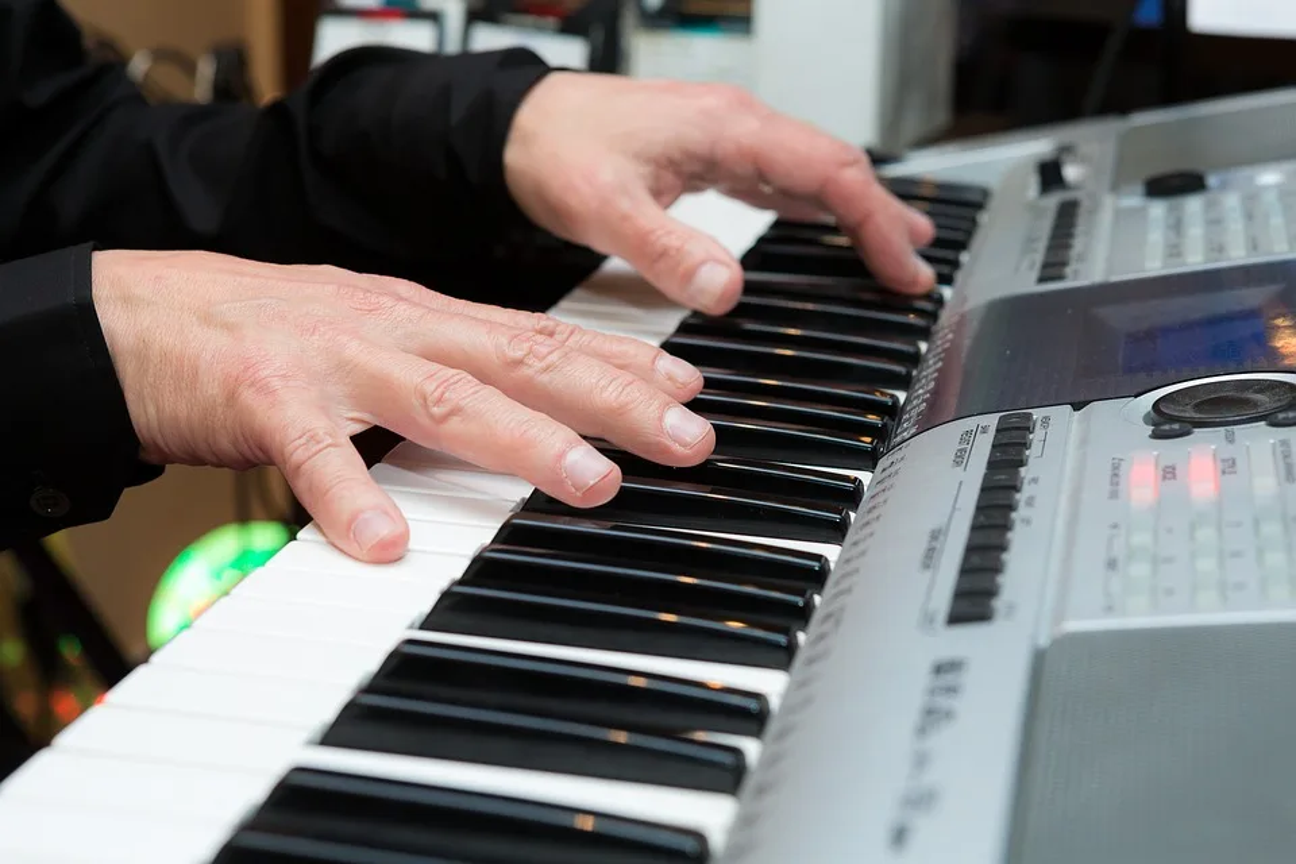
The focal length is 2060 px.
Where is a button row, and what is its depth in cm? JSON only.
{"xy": [992, 523], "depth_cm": 45.7}
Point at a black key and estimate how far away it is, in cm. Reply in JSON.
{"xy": [531, 745], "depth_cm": 41.3}
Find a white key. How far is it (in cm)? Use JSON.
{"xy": [427, 771], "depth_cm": 40.8}
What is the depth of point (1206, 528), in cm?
43.9
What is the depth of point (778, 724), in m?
0.418
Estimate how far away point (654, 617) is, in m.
0.448
